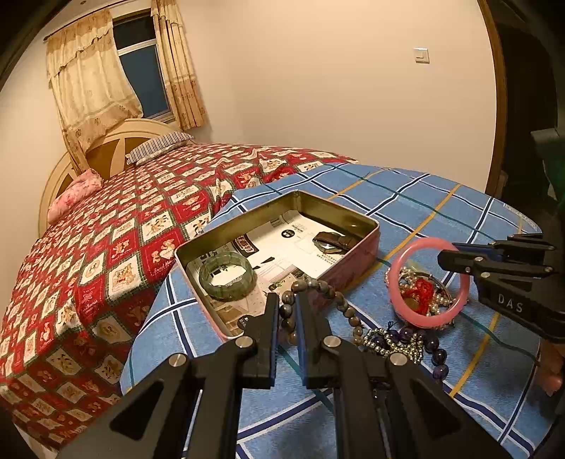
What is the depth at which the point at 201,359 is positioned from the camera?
7.0 centimetres

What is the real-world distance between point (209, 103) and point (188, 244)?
234.9cm

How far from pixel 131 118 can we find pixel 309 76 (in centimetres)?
164.9

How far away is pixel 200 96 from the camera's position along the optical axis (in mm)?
1795

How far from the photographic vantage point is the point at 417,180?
0.362 metres

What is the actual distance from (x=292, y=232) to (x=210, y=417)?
0.275 m

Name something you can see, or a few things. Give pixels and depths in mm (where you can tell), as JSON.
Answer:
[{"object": "tin", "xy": [353, 254], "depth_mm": 201}, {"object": "bead bracelet", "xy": [313, 284]}]

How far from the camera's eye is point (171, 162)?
1075 millimetres

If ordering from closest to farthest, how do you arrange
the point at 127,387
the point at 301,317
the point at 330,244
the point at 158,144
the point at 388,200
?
the point at 301,317, the point at 127,387, the point at 330,244, the point at 388,200, the point at 158,144

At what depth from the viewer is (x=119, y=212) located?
0.594 m

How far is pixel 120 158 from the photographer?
58.82 inches

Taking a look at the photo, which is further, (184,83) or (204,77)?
(204,77)

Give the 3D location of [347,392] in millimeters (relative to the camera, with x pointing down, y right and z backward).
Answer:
(44, 18, -51)

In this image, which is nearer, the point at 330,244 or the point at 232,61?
the point at 330,244

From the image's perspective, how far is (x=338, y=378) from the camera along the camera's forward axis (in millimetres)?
61

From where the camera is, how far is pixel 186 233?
15.11 inches

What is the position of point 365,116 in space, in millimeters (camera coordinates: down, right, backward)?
(-808, 514, -1146)

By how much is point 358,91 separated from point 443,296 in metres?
1.380
